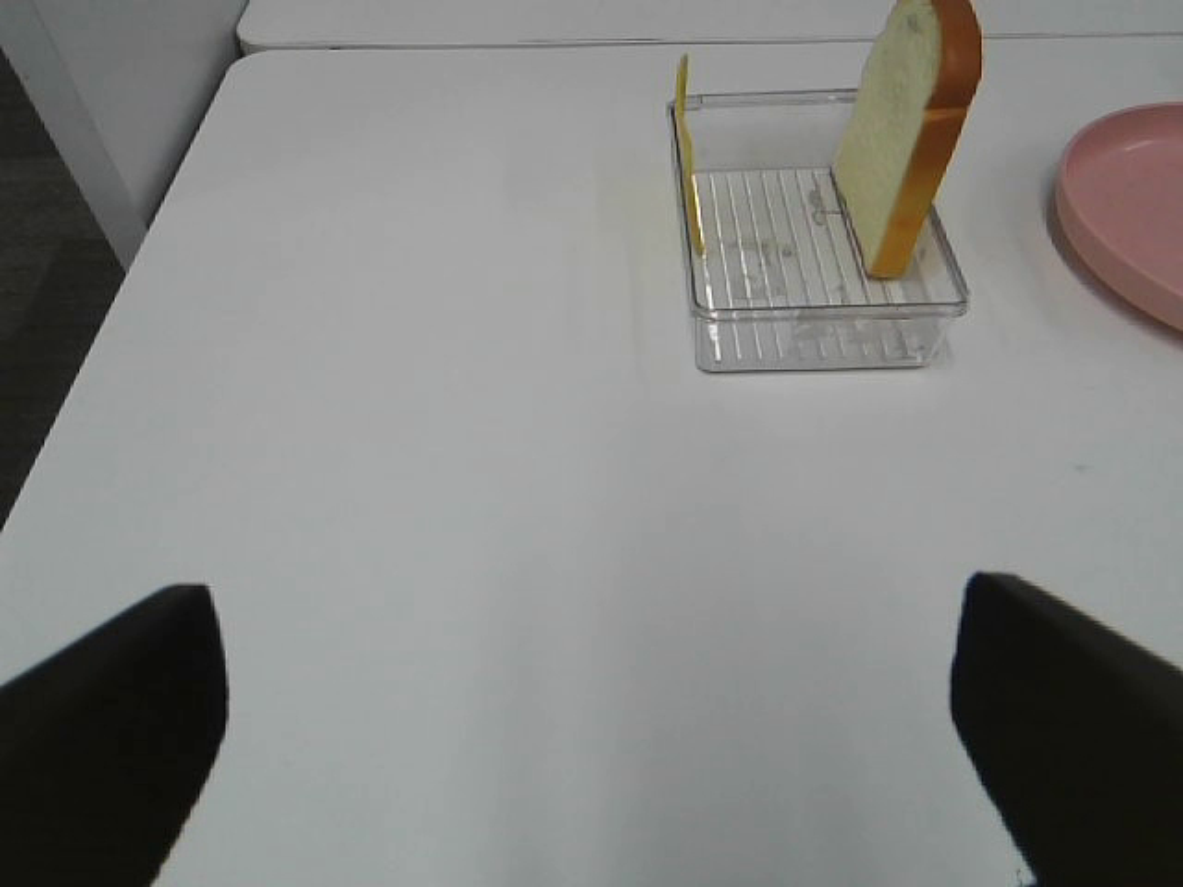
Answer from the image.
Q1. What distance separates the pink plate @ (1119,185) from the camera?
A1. 56.0 centimetres

